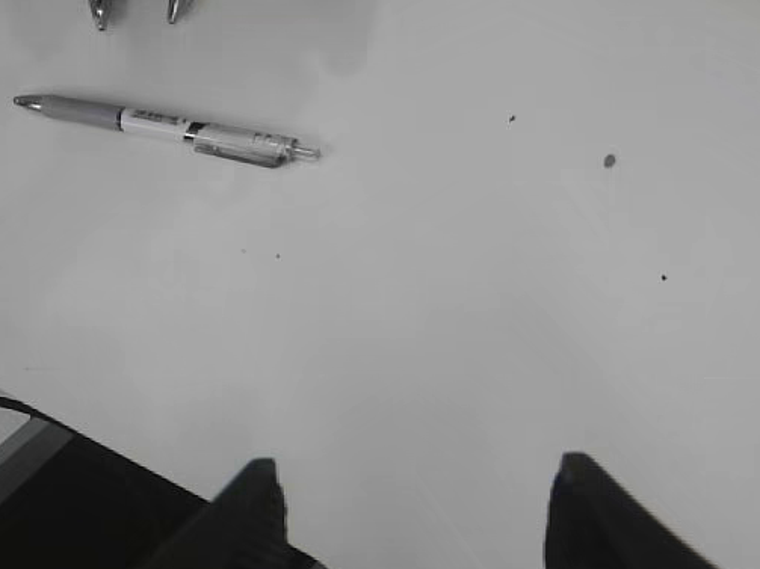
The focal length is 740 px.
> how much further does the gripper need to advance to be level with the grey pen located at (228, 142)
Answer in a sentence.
Ignoring sideways offset, the grey pen located at (228, 142) is ahead of the fingertips along the approach axis by 26.5 cm.
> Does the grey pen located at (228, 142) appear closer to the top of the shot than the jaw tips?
Yes.
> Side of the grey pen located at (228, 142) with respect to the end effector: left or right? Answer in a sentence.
With respect to the fingers, the grey pen located at (228, 142) is located on the left.
